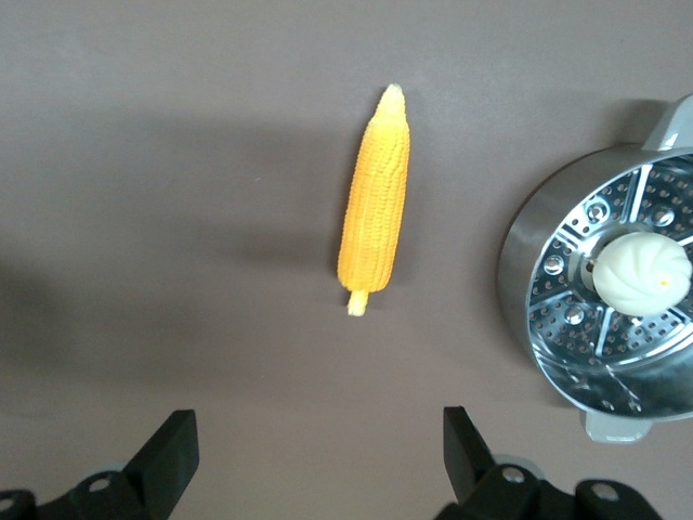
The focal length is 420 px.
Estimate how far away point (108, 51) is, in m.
0.36
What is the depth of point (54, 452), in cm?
50.1
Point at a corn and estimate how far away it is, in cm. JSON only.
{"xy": [379, 184], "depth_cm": 34.8}
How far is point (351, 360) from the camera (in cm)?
44.8
